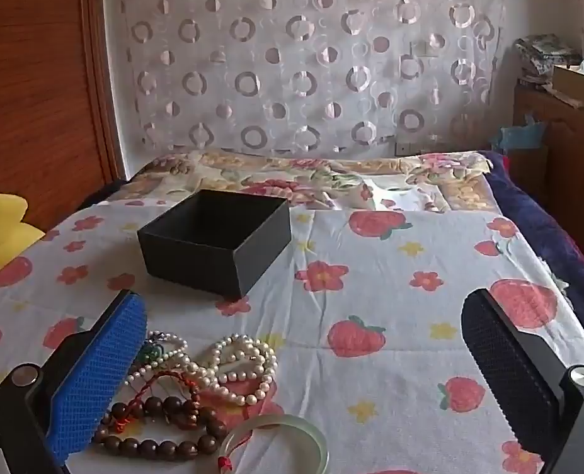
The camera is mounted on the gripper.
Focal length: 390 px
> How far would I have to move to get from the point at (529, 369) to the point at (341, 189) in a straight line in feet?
4.1 ft
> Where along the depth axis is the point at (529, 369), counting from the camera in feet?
0.2 ft
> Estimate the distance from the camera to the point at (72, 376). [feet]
0.2 ft
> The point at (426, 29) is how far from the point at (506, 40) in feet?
1.7 ft
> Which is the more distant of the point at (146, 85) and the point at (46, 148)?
The point at (146, 85)
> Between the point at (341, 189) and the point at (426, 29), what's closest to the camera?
The point at (341, 189)
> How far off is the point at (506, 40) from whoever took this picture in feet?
5.9 ft
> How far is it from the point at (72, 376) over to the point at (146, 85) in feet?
8.0 ft
